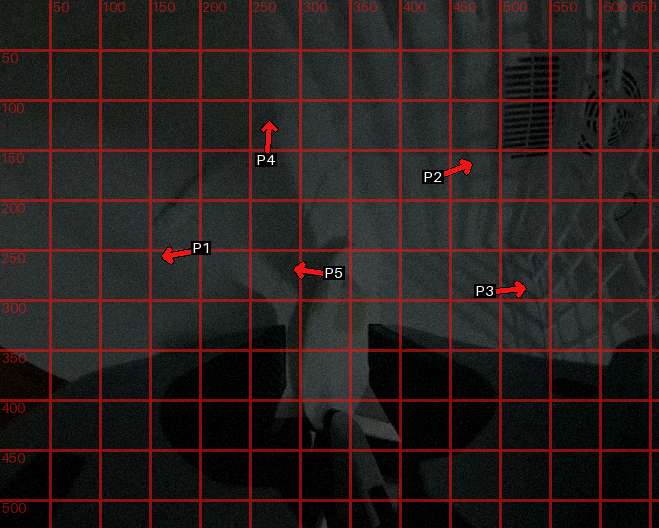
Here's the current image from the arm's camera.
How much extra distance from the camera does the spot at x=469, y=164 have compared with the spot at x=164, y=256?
approximately 3.6in
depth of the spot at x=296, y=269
approximately 5.8in
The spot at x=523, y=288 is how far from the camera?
approximately 8.0in
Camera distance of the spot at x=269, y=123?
approximately 4.4in
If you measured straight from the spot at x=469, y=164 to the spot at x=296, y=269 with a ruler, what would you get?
approximately 7.1in
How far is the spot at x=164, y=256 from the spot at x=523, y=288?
approximately 12.7in
